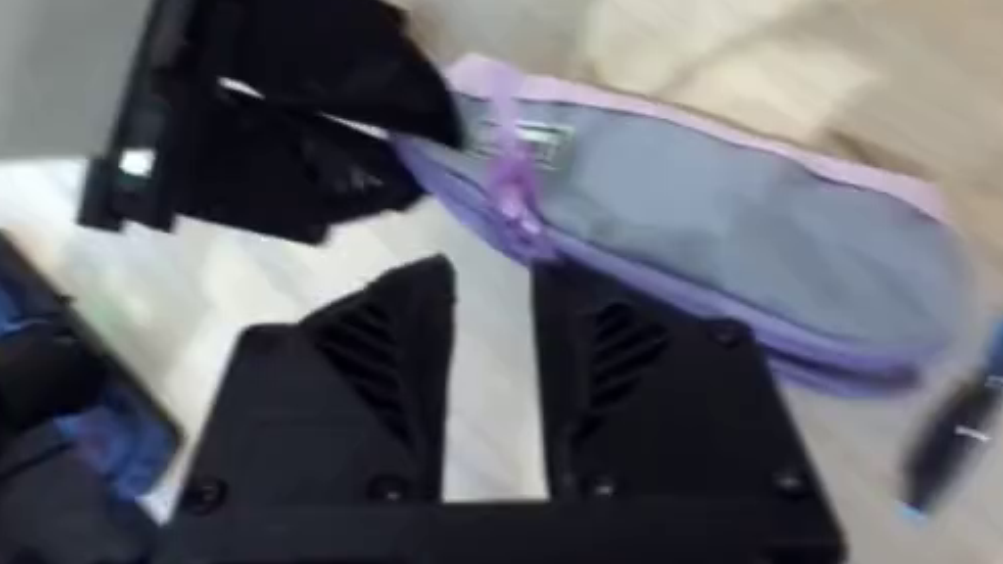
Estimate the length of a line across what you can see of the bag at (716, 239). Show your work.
Actual size ≈ 19.4 cm
Edges: (397, 146), (959, 310)
Apparent size = √((959 - 397)² + (310 - 146)²) = 585 px
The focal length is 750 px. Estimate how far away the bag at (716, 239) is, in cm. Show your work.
Distance from the camera = focal length × actual size / apparent size = 750 × 19.4 / 585 = 24.9 cm
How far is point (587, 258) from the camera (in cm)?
24.2
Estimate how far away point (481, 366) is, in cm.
38.3
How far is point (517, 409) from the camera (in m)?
0.379
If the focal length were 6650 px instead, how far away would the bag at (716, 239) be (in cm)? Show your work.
Distance from the camera = focal length × actual size / apparent size = 6650 × 19.4 / 585 = 220.5 cm
